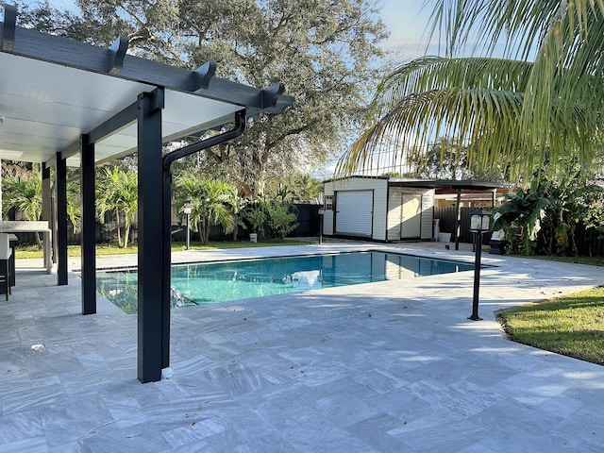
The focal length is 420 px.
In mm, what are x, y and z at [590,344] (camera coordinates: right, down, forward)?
(2979, 1224, 4359)

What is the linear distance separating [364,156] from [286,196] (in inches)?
536

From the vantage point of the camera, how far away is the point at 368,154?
13.4 ft

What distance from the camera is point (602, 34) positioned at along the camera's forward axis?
2756 mm

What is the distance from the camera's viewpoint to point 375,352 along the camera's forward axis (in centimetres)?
410

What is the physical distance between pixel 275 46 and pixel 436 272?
10196mm

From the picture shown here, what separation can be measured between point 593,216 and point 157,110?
12.0 metres

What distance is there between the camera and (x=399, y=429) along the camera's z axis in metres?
2.68

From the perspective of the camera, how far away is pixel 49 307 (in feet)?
18.3

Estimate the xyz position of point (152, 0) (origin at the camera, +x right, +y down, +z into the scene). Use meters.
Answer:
(-5.52, -8.34, 15.57)

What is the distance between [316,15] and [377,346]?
14745 millimetres

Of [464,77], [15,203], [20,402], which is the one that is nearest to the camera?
[20,402]

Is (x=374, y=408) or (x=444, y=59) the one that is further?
(x=444, y=59)

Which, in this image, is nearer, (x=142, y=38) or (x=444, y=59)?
(x=444, y=59)

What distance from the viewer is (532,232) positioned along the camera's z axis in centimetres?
1228

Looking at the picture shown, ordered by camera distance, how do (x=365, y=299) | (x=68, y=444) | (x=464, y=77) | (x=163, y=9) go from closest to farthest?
(x=68, y=444) < (x=464, y=77) < (x=365, y=299) < (x=163, y=9)

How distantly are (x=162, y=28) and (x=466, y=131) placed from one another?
51.1ft

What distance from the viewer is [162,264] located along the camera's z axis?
11.3 ft

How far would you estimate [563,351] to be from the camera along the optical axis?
4.18m

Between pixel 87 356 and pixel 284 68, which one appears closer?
pixel 87 356

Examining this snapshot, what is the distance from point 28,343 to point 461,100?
470 cm

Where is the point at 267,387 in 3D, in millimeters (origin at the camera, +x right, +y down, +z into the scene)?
(-267, 1249, 3275)

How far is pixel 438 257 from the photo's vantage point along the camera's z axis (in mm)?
12523
